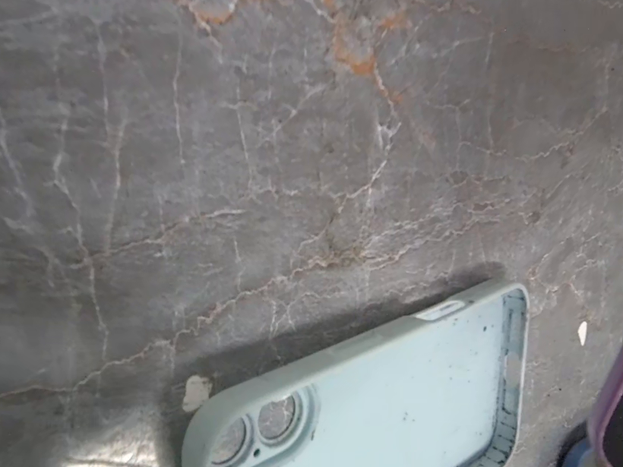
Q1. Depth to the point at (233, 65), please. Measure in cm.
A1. 12.0

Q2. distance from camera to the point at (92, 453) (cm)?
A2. 10.3

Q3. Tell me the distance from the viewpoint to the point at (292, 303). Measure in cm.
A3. 14.0

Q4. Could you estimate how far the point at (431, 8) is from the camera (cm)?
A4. 16.6

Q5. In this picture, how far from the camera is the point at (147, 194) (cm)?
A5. 10.8

